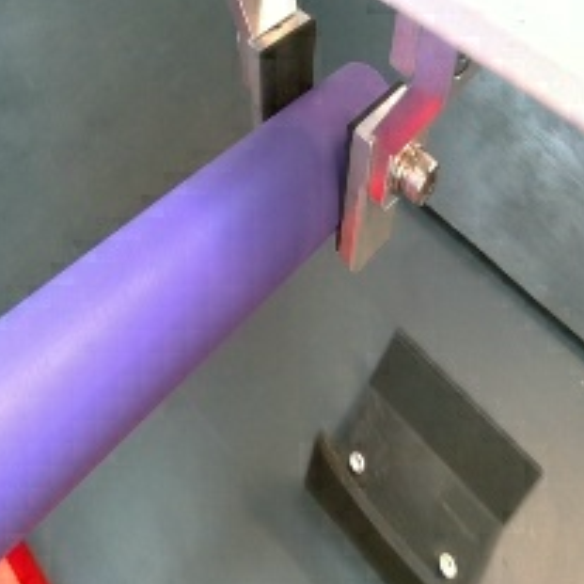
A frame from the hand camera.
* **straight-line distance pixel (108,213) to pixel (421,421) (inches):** 11.0
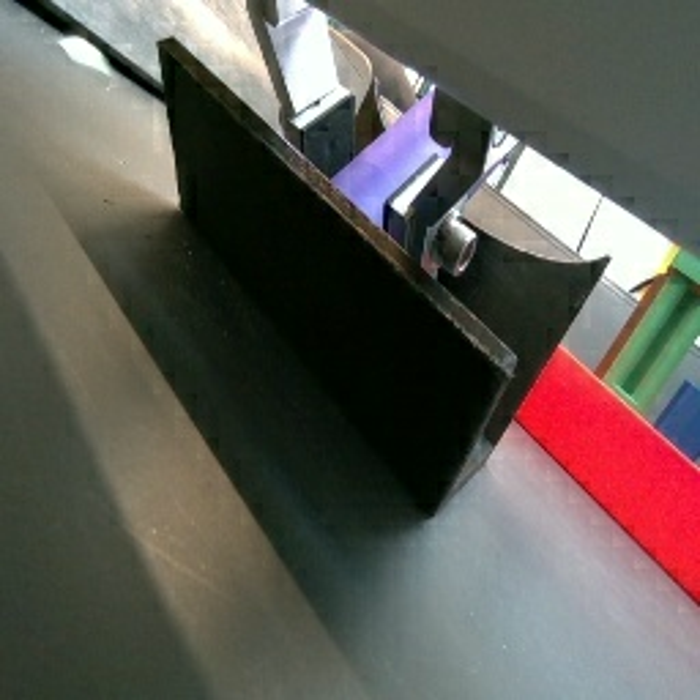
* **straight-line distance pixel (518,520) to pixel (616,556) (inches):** 3.9
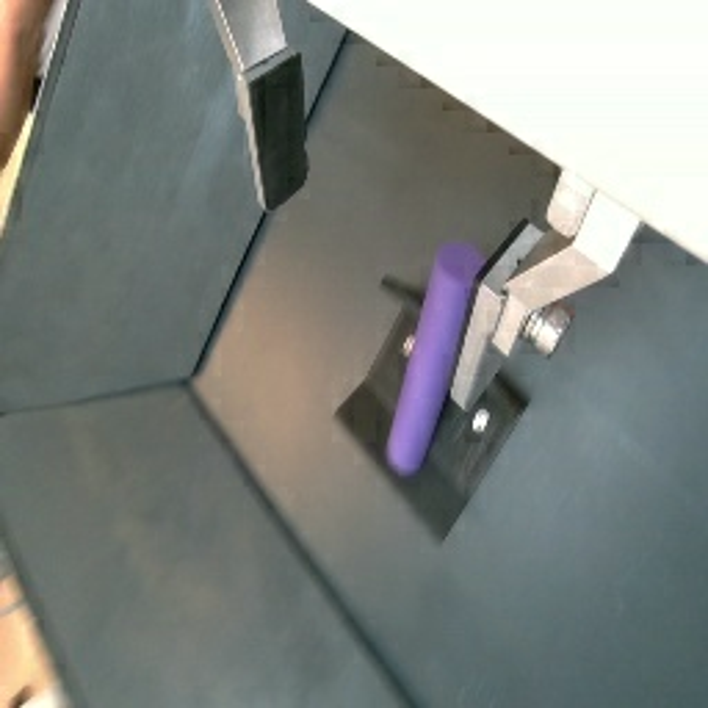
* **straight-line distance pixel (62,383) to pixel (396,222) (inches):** 15.2
